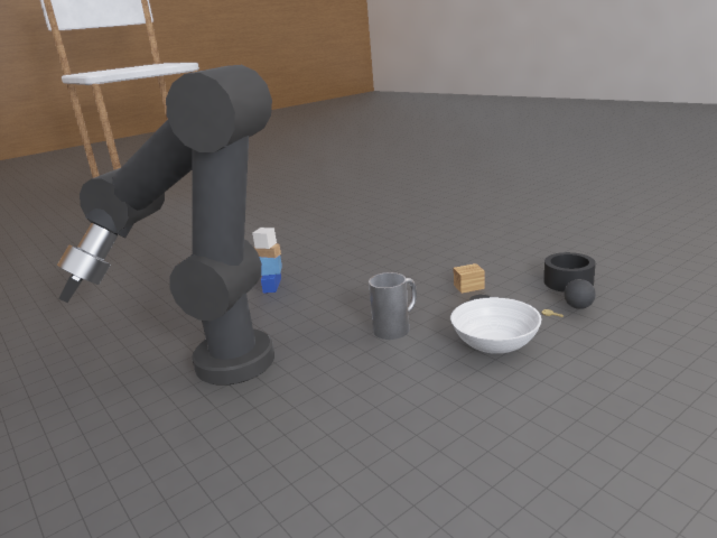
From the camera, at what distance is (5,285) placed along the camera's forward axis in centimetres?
150.2

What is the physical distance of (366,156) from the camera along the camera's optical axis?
2.54 m

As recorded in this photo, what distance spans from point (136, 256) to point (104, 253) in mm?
521

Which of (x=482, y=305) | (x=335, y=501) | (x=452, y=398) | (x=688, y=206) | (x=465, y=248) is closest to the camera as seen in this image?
(x=335, y=501)

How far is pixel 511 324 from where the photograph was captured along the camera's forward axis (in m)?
1.04

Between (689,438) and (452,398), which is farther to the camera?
(452,398)

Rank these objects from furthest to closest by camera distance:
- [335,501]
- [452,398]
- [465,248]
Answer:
[465,248], [452,398], [335,501]

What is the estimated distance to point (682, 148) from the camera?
2.15 m

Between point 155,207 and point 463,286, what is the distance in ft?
2.15

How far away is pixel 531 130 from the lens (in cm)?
272.3

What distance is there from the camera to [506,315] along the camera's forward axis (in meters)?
1.05

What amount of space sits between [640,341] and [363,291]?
21.78 inches

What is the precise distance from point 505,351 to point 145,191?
2.246 feet

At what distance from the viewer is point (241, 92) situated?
79.5 centimetres

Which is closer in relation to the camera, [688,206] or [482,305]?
[482,305]

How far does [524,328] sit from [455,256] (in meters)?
0.41

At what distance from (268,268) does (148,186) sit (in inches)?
14.65

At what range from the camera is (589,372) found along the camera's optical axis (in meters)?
0.91

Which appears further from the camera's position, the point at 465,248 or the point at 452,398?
the point at 465,248

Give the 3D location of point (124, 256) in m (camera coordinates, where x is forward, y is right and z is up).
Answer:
(1.624, -0.663, 0.037)

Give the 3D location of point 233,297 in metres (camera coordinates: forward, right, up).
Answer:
(0.921, -0.201, -0.046)

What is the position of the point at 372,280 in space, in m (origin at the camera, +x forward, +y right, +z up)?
(1.068, 0.026, -0.022)

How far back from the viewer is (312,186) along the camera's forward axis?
2.14m
